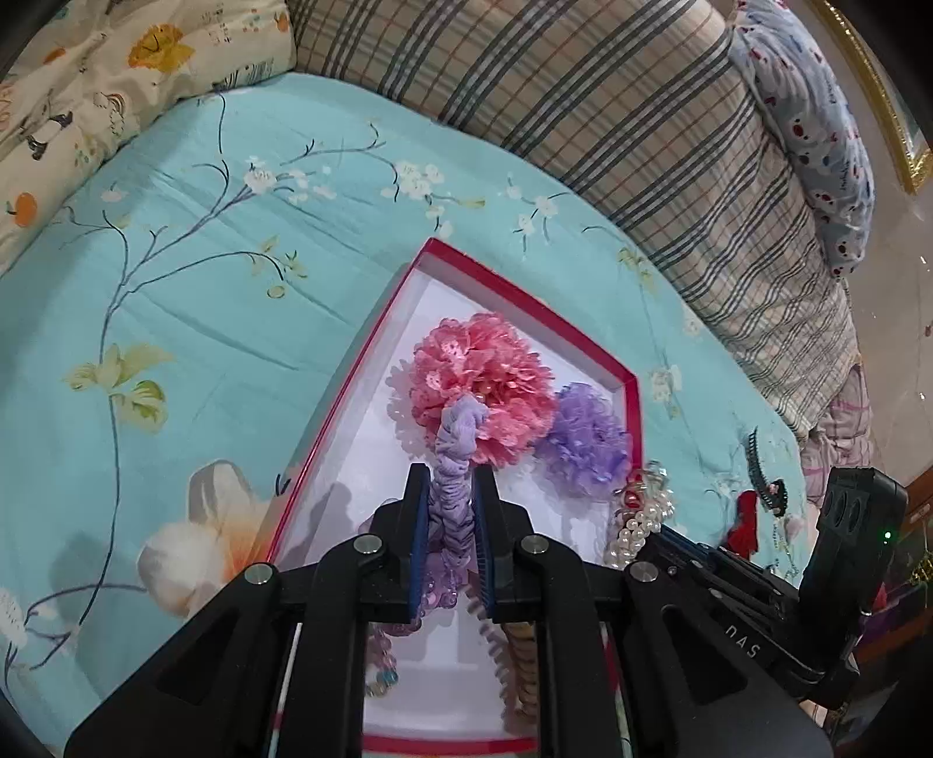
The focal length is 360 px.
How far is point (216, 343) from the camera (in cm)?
16.2
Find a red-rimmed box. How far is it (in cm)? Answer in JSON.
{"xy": [367, 441], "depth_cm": 18.0}
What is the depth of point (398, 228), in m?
0.250
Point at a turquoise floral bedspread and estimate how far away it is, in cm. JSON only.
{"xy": [182, 316], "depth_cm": 15.7}
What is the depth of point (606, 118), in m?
0.282
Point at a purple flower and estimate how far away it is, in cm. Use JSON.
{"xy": [584, 451], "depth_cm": 22.2}
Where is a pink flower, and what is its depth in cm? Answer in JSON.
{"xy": [481, 356], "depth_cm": 18.8}
